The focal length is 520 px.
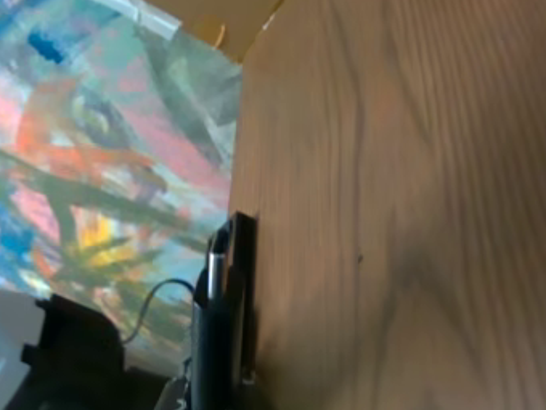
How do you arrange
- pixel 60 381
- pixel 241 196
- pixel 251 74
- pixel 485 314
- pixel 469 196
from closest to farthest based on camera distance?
pixel 485 314 < pixel 469 196 < pixel 60 381 < pixel 241 196 < pixel 251 74

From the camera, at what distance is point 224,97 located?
0.89 metres

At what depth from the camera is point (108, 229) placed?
1.18 meters

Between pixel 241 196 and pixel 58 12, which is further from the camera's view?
pixel 58 12

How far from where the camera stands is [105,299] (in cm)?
142.3

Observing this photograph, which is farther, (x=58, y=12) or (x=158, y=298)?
(x=158, y=298)

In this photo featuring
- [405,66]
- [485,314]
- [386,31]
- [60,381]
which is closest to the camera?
[485,314]

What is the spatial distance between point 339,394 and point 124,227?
937 millimetres

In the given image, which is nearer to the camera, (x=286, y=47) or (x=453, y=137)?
(x=453, y=137)

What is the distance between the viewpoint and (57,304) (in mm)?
347

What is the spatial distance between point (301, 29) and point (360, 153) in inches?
11.11

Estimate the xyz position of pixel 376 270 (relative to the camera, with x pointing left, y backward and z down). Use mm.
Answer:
(-63, -337, 41)

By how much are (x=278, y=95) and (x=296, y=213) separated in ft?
0.66

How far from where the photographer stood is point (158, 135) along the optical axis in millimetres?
956

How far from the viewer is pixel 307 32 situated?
608mm

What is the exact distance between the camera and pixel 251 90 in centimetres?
71.0

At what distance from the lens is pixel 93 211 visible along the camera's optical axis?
3.710ft

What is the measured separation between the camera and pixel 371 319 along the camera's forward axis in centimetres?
32.3

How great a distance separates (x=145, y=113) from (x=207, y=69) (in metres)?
0.15

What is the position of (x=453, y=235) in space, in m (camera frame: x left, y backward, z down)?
(-0.096, -0.296, 0.017)

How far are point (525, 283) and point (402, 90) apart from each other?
190 mm

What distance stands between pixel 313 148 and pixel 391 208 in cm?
14.6

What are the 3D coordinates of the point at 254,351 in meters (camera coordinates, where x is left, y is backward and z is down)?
(0.016, -0.425, 0.120)
